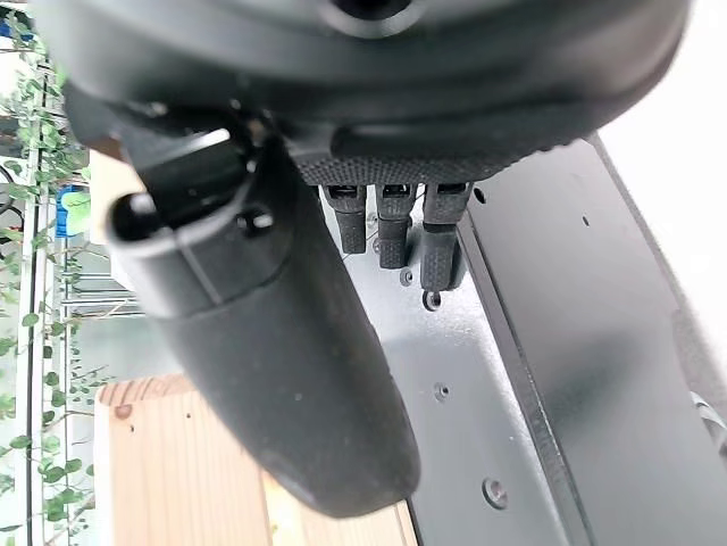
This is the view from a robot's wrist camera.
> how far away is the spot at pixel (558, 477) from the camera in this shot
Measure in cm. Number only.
12.1
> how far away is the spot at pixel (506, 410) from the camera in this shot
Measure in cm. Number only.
13.0
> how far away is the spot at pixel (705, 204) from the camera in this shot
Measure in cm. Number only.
13.1
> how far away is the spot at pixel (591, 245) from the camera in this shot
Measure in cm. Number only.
13.6
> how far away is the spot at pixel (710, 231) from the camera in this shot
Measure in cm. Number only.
12.8
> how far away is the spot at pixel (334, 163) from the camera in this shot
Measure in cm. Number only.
6.1
